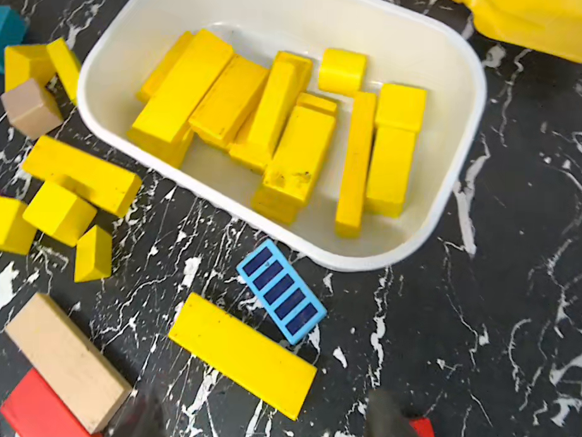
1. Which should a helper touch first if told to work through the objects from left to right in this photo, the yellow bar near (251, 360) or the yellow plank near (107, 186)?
the yellow plank
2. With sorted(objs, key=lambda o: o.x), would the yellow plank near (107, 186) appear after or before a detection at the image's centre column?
before
